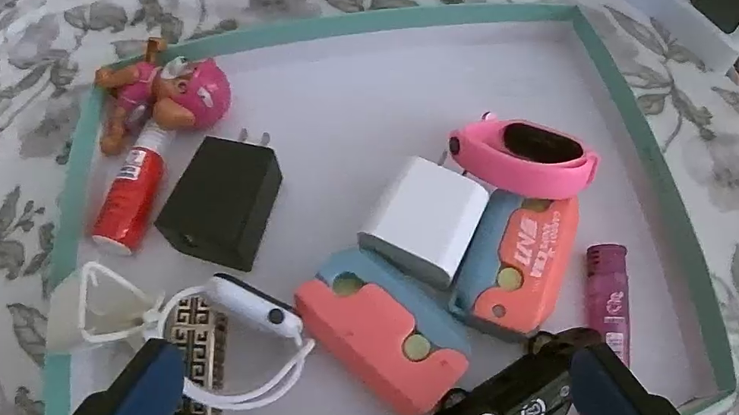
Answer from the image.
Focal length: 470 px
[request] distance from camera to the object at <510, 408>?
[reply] 14 cm
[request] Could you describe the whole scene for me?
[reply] A shallow white tray with a teal rim sits on a cloth with a grey leaf and flower pattern. It holds a jumble of small things, including a black plug adapter, a white one, a pink wristband, a small pink-haired doll, a red and white tube and some coral and blue plastic pieces. Two dark gripper tips poke in at the bottom edge.
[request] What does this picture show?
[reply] It shows an assortment of small household items and toys lying in a teal-edged white tray on a floral cloth.
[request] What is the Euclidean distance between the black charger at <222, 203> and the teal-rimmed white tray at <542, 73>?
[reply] 19 cm
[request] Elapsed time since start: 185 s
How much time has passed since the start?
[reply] 185 seconds
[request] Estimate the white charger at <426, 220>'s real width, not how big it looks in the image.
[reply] 4 cm
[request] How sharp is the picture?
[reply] Slightly soft and a bit grainy
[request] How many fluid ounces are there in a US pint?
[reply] There are 16 US fluid ounces in a US pint.
